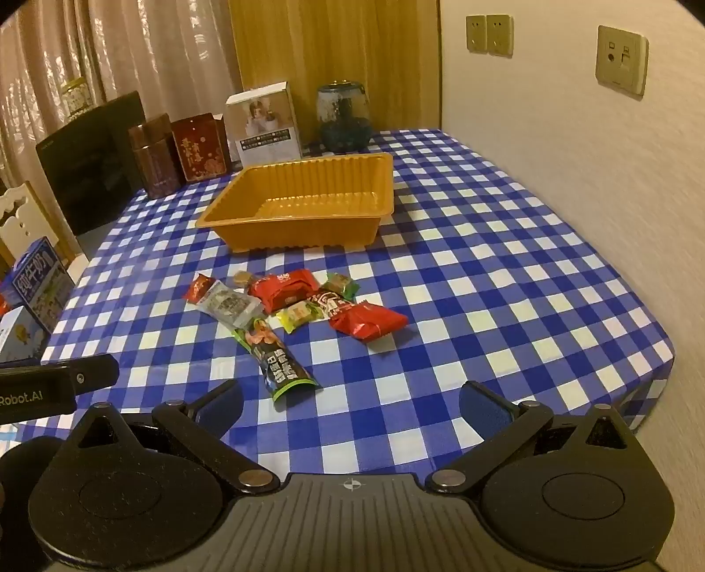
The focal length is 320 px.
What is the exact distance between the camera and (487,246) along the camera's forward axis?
42.0 cm

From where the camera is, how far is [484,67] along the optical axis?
51.9 cm

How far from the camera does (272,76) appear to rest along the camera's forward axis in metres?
0.640

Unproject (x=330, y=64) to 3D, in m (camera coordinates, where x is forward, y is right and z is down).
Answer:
(0.647, -0.054, -0.584)

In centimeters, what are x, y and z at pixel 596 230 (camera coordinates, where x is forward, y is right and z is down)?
(38.6, 36.6, -11.1)

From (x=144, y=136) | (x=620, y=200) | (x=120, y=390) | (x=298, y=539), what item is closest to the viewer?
(x=298, y=539)

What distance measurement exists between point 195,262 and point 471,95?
67.6 cm

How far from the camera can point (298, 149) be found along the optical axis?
2.172 feet

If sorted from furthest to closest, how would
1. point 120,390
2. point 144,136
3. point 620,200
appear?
point 144,136
point 620,200
point 120,390

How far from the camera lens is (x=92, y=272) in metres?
0.475

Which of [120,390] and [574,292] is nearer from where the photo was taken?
[120,390]

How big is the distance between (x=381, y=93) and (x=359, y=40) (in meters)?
0.159

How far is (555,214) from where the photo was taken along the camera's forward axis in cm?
46.7

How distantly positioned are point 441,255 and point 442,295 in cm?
7.5

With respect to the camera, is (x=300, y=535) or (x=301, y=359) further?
(x=301, y=359)

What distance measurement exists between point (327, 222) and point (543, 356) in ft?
0.970

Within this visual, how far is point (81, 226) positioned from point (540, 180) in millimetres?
1314

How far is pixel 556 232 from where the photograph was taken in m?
0.431

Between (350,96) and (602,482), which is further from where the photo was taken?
(350,96)

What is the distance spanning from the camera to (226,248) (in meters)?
0.480

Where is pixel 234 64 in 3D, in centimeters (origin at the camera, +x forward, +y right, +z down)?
(117.9, -55.6, -113.5)

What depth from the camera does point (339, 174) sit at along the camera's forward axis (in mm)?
540

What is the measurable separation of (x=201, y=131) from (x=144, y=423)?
735mm
